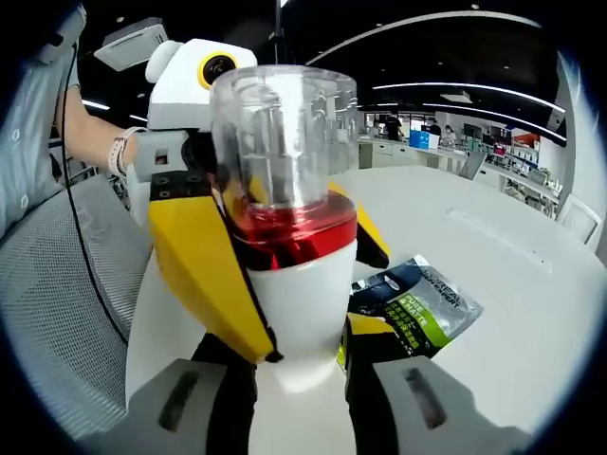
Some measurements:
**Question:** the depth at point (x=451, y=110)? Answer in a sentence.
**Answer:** The picture puts point (x=451, y=110) at a depth of 3.514 m.

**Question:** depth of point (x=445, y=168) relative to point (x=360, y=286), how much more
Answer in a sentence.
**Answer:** Seen from the camera, point (x=445, y=168) lies further off than point (x=360, y=286) by about 2.142 m.

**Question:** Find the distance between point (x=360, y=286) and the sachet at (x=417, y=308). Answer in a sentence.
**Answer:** As the crow flies, point (x=360, y=286) to the sachet at (x=417, y=308) is 0.065 m.

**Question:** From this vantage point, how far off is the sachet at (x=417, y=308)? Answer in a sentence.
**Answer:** The picture puts the sachet at (x=417, y=308) at a depth of 0.155 m.

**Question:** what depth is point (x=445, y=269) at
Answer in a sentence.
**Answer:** Relative to the camera, point (x=445, y=269) sits at a depth of 0.204 m.

